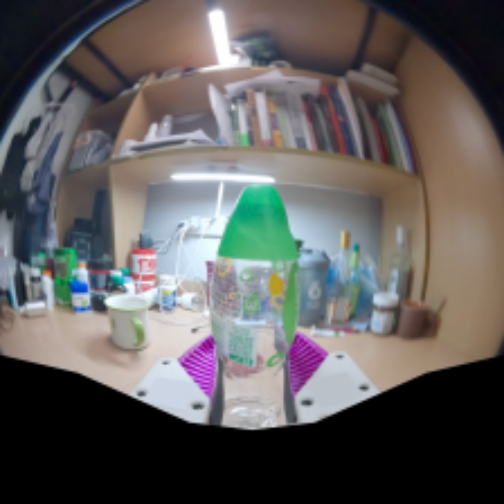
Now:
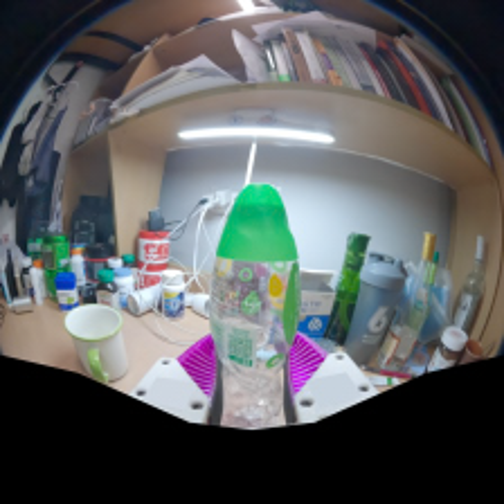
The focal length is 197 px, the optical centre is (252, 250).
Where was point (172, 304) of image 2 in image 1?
[168, 300]
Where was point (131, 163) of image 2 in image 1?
[126, 193]
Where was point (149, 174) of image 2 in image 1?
[137, 203]
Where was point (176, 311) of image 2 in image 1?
[171, 305]
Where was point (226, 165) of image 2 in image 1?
[197, 196]
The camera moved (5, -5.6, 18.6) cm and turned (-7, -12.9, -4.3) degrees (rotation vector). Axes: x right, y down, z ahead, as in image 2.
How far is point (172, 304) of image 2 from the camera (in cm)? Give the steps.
In image 1: (168, 300)
Lens distortion: too large to triangulate
Estimated depth ≈ 39.8 cm
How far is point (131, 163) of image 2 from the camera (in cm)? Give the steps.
In image 1: (126, 193)
Lens distortion: too large to triangulate
Estimated depth ≈ 44.3 cm
